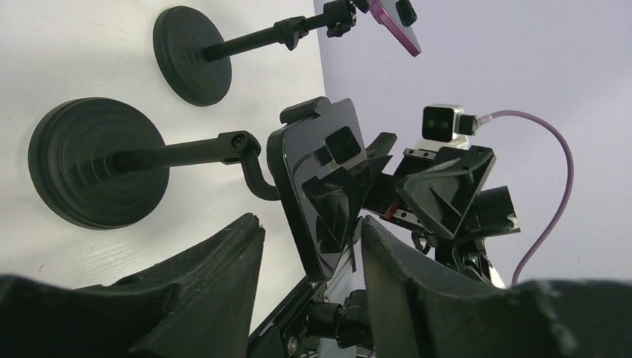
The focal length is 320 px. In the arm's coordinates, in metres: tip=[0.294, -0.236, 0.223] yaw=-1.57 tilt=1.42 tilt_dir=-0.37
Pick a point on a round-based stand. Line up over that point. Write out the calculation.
Round-based stand: at (93, 127)
Where the gripper would land: (310, 218)
Offset right in the picture ≈ 0.010 m (measured parallel to the ground, though from here the point appears left of the landing spot)
Offset up in the picture ≈ 0.088 m
Picture right, in the arm's axes = (cos(yaw), sin(yaw)) = (cos(-1.57), sin(-1.57)) = (0.001, -1.000)
Picture up, in the arm's axes = (-sin(yaw), cos(yaw)) = (1.000, 0.001)
Move = offset right × picture right + offset up × picture up = 0.010 × (0.001, -1.000) + 0.088 × (1.000, 0.001) = (0.088, -0.010) m
Goal = tip + move = (0.294, -0.236) + (0.088, -0.010) = (0.382, -0.246) m
Length of the move = √(0.088² + (-0.010)²) = 0.089 m
Lined up already (within 0.02 m)? 0.089 ≥ 0.02, so no
